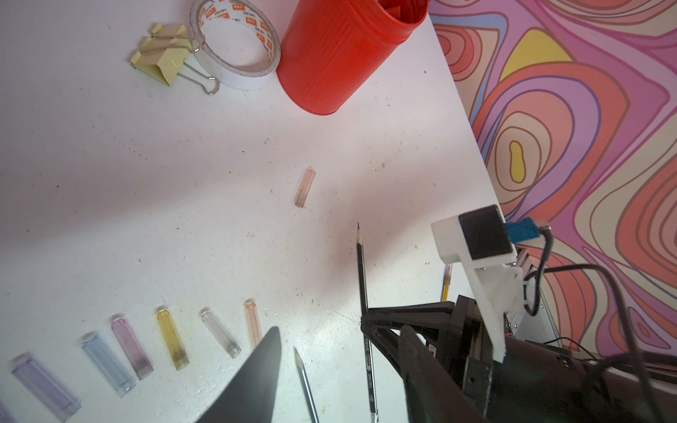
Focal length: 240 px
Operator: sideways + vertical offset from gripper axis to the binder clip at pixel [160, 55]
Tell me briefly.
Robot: The gripper should go 0.161m left and 0.107m up.
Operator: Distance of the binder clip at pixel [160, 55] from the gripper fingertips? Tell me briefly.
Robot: 0.268m away.
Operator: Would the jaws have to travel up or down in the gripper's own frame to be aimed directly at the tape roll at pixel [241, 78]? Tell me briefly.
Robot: Shift up.
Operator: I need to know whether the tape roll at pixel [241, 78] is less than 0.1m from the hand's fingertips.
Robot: Nope
